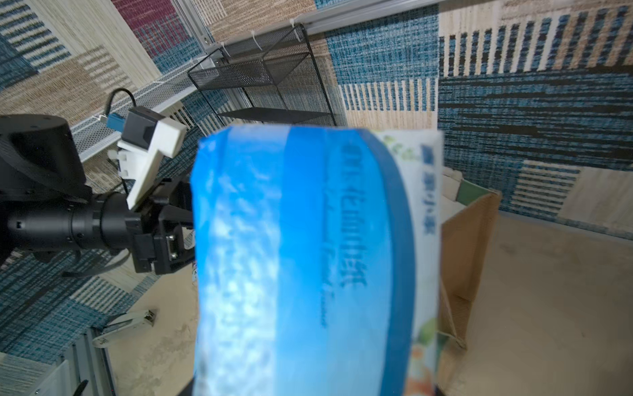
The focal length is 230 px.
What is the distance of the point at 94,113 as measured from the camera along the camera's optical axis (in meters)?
0.542

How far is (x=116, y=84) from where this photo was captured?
0.561 meters

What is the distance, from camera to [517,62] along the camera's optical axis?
0.326 metres

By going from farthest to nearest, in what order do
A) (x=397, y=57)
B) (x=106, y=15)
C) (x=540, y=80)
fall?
(x=106, y=15), (x=397, y=57), (x=540, y=80)

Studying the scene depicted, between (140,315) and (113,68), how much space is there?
0.583 m

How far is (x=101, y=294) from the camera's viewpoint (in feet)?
2.099

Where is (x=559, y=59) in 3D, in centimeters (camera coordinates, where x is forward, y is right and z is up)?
(30.0, 31.7, 16.8)

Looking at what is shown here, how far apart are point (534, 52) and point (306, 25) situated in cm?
35.6

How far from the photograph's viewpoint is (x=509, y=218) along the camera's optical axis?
45.0 cm

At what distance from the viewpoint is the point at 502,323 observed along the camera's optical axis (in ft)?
1.163

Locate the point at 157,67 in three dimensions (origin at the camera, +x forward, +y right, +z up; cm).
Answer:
(61.6, -44.2, 33.8)

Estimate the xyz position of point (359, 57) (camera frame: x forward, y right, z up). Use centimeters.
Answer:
(45.3, 8.5, 26.3)

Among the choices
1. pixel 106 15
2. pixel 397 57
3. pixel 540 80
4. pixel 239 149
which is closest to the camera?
pixel 239 149

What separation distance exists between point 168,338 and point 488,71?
474 millimetres

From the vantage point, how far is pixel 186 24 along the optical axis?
643 mm

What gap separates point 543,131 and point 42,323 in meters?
1.139

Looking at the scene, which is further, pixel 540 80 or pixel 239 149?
pixel 540 80

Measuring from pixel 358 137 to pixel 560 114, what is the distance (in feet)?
1.481

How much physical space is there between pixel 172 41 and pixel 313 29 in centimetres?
46.6

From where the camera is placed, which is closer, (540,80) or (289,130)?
(289,130)

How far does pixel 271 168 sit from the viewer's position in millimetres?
57

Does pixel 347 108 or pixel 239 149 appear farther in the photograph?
pixel 347 108

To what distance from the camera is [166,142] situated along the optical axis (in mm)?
222
